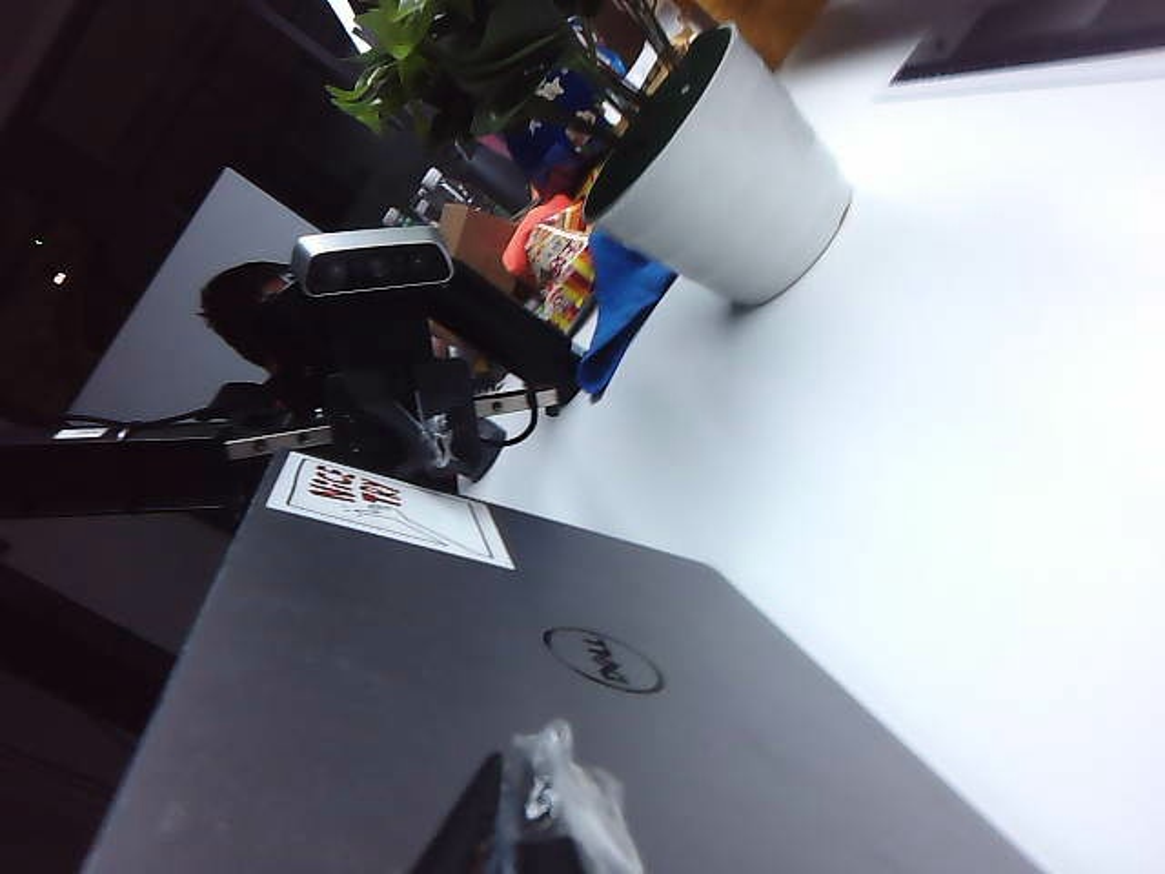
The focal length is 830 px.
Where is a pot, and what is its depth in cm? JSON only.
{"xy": [729, 164], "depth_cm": 45.9}
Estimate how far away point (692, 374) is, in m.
0.58
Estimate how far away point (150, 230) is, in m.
3.16
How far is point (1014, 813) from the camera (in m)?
0.25
